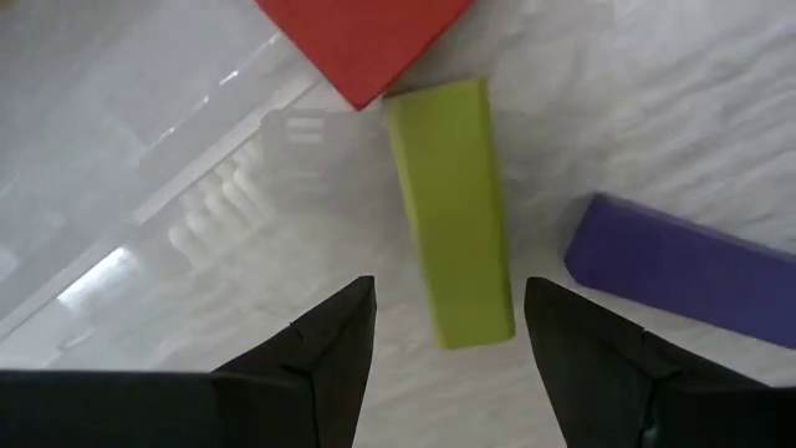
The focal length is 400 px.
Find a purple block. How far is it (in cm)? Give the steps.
Location: (690, 264)
Endpoints: (676, 313), (702, 228)
Size in the image = √((702 − 676)² + (313 − 228)²) = 89 px
True size ≈ 2.6 cm
Depth = focal length × true size / size in the image = 400 × 2.6 / 89 = 11.7 cm
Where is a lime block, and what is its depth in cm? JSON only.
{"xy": [453, 204], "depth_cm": 10.7}
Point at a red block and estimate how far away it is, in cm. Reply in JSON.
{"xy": [361, 36], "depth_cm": 8.9}
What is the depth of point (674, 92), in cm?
10.6
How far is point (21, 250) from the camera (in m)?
0.13
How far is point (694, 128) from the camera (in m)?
0.11
